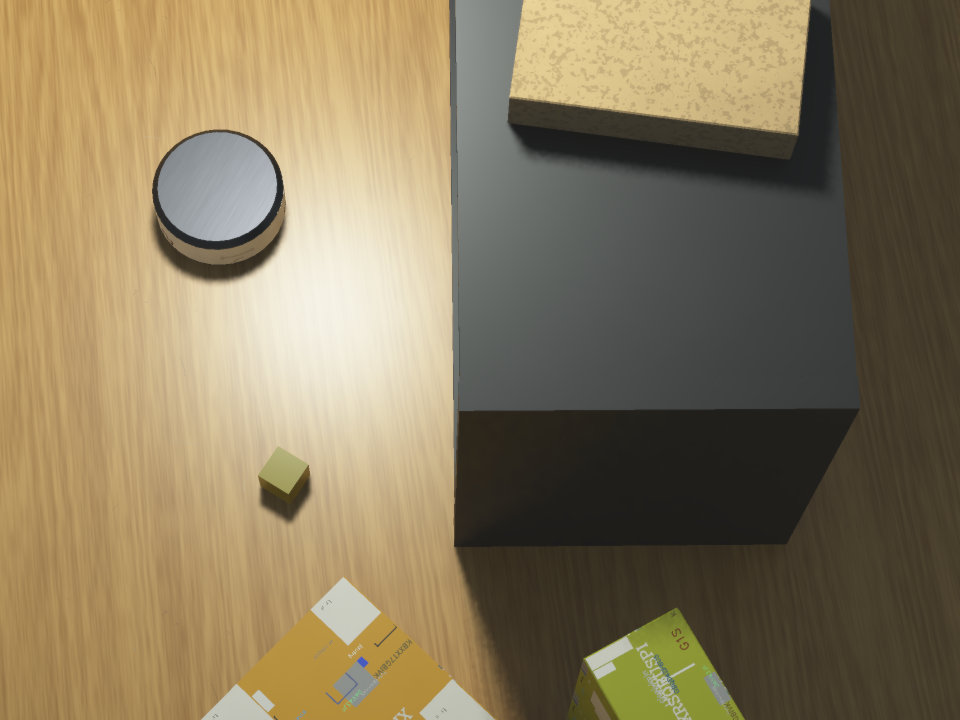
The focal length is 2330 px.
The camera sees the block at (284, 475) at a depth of one hundred forty-five centimetres.
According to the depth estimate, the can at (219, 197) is one hundred fifty centimetres from the camera.
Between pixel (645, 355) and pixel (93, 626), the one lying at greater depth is pixel (93, 626).
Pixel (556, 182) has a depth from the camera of one hundred twenty-six centimetres.
